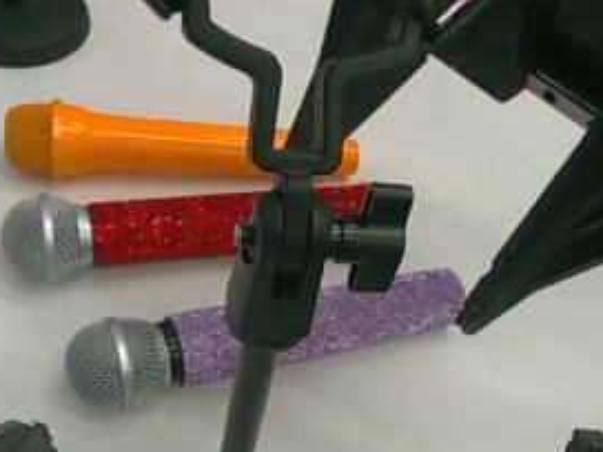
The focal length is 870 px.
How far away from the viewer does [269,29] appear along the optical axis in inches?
28.81

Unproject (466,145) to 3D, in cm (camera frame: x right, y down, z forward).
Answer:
(12.6, -6.0, 67.3)

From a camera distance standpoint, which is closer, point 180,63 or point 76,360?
point 76,360

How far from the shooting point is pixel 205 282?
545 millimetres

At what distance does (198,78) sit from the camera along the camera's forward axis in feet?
2.218

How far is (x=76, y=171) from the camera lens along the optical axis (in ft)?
1.865

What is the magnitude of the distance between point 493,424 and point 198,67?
353 mm

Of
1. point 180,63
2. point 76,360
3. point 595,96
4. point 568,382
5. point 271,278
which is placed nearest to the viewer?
point 271,278

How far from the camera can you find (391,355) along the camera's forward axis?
52.8cm

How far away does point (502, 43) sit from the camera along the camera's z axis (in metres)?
0.305

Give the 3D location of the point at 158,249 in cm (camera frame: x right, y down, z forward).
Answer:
(-8.5, 1.5, 52.6)

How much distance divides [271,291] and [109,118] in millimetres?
413

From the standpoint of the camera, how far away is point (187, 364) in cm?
46.1

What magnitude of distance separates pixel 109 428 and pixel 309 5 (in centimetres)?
43.3

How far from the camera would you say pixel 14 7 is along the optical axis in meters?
0.672

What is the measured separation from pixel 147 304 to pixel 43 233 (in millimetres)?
75

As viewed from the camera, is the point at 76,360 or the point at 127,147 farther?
the point at 127,147

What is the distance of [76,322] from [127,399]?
0.081m

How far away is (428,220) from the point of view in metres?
0.613

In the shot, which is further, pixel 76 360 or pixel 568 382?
pixel 568 382

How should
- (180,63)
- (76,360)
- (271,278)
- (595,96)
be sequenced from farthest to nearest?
1. (180,63)
2. (76,360)
3. (595,96)
4. (271,278)

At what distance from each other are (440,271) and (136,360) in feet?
0.651

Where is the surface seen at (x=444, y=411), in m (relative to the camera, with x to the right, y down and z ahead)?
(0.085, 0.110, 0.508)
